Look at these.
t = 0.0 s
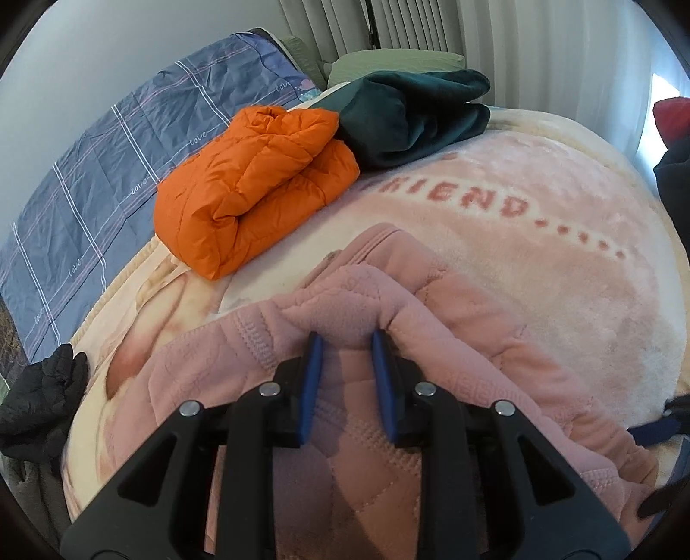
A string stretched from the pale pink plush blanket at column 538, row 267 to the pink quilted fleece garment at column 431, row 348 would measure 5 inches.
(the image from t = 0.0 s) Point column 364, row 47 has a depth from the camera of 33 inches.
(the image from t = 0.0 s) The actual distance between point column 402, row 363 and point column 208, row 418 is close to 3 inches.
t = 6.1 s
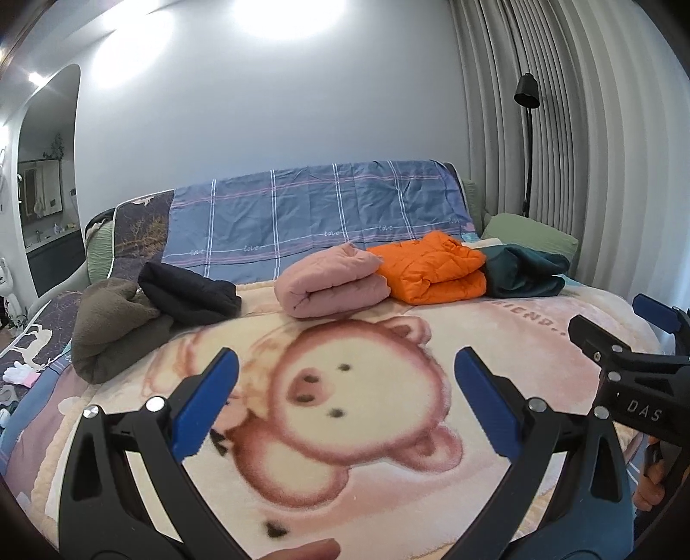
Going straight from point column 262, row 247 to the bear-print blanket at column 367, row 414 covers 38 inches.
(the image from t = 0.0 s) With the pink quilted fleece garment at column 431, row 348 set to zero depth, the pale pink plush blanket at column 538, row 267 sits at 2 inches.
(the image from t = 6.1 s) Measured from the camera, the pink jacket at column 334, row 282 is 20 inches away.
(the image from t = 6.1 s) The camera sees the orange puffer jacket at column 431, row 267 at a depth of 21 inches.
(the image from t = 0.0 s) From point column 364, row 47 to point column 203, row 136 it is 31 inches.
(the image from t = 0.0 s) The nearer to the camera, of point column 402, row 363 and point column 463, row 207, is point column 402, row 363.
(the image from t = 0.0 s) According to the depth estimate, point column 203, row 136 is 28 inches from the camera.
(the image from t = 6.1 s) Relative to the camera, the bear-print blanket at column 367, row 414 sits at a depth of 12 inches.
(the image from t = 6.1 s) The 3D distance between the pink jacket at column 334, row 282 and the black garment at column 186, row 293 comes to 13 inches.
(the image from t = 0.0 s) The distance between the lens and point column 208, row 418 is 3 inches.
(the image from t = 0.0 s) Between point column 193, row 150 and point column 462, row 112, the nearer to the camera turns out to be point column 462, row 112.
